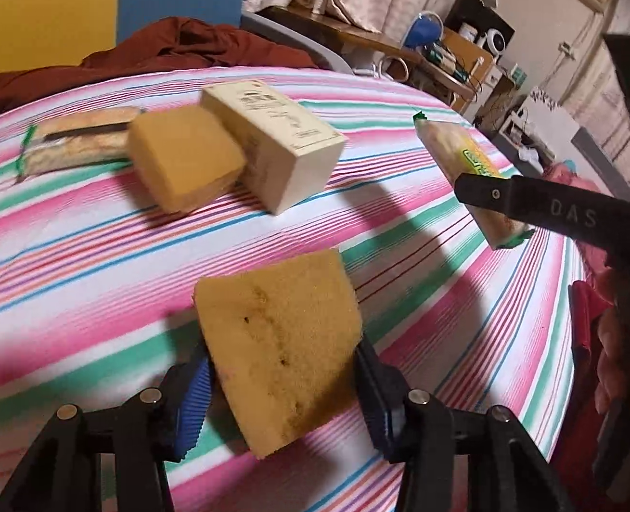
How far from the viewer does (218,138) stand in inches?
6.57

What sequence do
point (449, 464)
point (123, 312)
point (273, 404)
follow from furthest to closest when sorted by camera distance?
point (123, 312) → point (273, 404) → point (449, 464)

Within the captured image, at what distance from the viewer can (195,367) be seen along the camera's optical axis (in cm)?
8.6

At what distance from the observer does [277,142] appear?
0.541ft

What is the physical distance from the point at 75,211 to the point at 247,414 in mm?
158

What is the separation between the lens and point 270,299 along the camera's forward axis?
4.38 inches

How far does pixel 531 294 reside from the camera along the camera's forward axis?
0.829 feet

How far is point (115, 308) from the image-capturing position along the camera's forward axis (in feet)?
0.39

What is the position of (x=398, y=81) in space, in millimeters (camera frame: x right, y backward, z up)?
(355, -1015, 701)

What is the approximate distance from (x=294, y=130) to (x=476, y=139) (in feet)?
1.68

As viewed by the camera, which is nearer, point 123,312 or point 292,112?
point 123,312

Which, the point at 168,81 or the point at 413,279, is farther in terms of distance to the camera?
the point at 168,81

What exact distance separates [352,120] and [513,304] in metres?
0.27

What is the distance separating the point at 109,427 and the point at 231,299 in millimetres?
64

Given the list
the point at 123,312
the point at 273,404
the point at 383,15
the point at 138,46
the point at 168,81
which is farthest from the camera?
the point at 383,15

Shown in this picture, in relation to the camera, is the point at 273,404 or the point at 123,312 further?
the point at 123,312

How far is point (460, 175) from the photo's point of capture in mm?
172

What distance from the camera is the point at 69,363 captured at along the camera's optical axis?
9.4 cm

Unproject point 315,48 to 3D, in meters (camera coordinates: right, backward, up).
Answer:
(0.014, -0.564, 0.479)

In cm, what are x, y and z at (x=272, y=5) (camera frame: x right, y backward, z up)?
(-12.4, -79.3, 92.3)

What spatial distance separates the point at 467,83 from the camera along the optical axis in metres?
1.39

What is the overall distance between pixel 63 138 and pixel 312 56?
0.58m

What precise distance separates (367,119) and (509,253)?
234 millimetres
